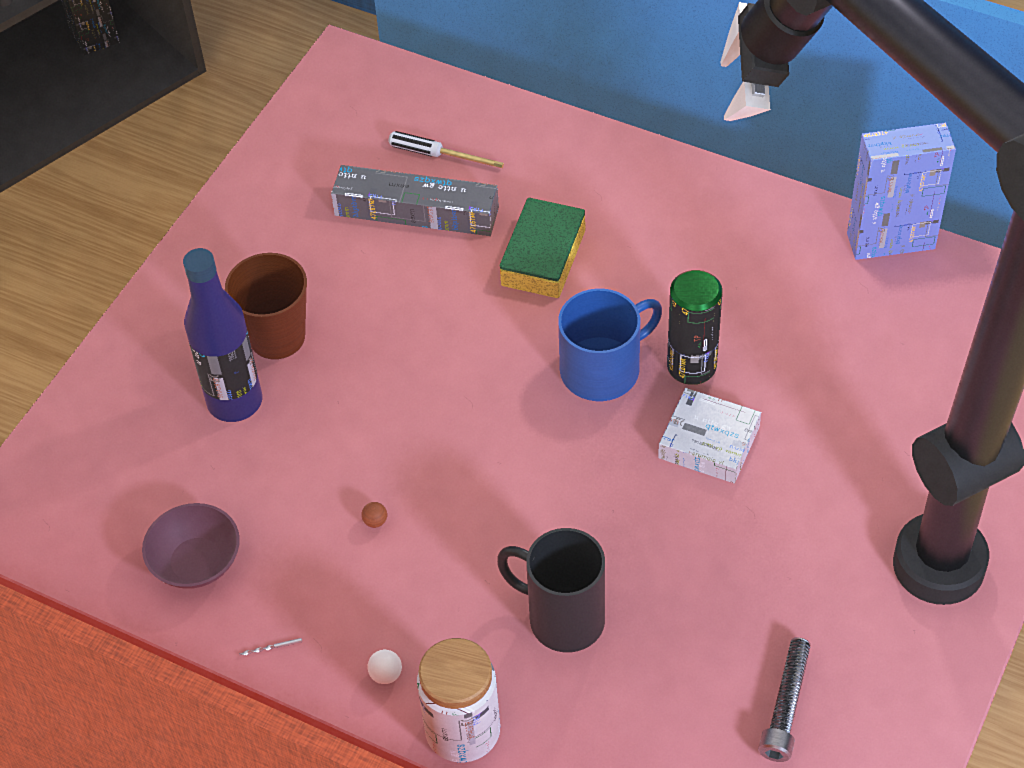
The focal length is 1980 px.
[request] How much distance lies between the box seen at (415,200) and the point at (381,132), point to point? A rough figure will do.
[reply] 16 centimeters
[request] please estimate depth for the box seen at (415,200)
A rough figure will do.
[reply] 221 centimeters
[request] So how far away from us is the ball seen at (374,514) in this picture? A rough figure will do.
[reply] 198 centimeters
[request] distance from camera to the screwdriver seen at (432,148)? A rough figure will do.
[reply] 228 centimeters
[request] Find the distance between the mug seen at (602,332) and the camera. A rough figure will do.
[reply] 212 centimeters
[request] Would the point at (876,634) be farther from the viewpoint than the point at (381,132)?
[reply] no
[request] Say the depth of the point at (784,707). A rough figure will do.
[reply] 184 centimeters
